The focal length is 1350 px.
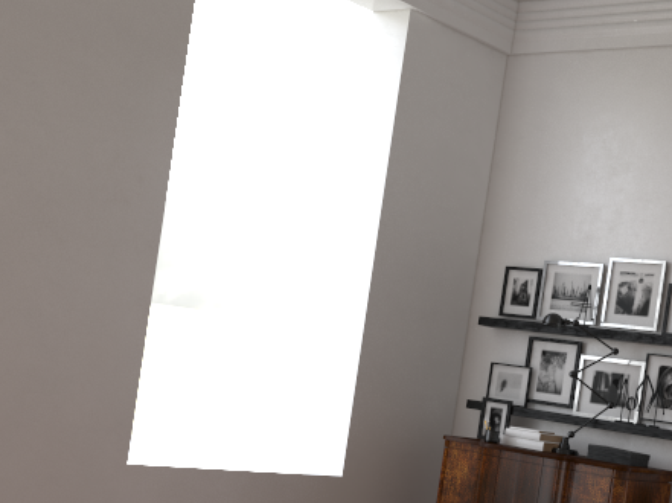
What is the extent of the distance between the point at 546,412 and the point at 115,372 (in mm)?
2756

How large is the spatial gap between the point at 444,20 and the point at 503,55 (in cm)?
70

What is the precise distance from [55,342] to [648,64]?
13.0ft

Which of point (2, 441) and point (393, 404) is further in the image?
point (393, 404)

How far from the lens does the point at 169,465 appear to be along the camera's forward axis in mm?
6891

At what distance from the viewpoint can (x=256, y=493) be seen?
24.0ft

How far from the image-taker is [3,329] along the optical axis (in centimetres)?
607

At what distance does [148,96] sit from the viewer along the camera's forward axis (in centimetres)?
664

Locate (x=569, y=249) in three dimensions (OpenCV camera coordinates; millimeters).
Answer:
(1422, -11, 8277)

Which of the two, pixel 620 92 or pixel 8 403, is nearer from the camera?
pixel 8 403

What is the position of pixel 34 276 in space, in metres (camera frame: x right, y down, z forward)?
(-1.38, 0.12, 6.19)

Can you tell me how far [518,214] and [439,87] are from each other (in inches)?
37.4

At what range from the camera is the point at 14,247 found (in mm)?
6101

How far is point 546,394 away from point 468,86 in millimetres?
1978

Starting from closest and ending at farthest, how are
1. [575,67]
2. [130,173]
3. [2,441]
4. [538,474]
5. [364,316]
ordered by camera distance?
[2,441] → [130,173] → [538,474] → [364,316] → [575,67]

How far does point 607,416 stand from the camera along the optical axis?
7861mm

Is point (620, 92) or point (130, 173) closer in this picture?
point (130, 173)

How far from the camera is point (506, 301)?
847 centimetres

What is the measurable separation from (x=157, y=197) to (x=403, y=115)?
195 cm

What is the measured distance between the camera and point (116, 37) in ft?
21.3

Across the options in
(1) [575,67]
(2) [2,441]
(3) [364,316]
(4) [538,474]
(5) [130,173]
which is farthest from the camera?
(1) [575,67]

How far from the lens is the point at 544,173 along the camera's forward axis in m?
8.49

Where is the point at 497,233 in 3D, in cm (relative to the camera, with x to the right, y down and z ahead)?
(103, -11, 865)
